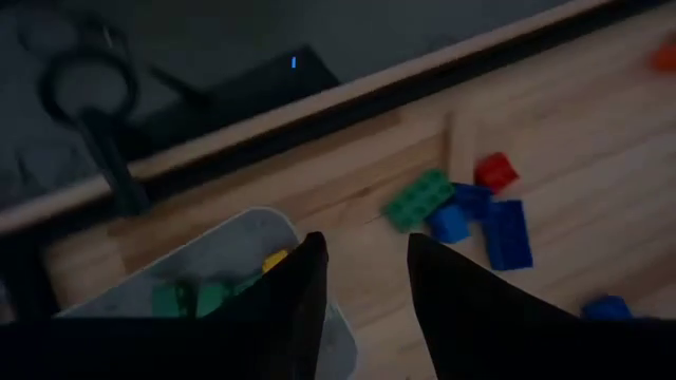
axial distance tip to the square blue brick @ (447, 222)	17.9 centimeters
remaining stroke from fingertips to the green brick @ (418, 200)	19.6 centimeters
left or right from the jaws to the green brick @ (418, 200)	right
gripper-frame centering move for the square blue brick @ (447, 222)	right 8.4 centimeters, down 7.2 centimeters
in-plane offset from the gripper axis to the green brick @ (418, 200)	right 6.1 centimeters, down 5.7 centimeters
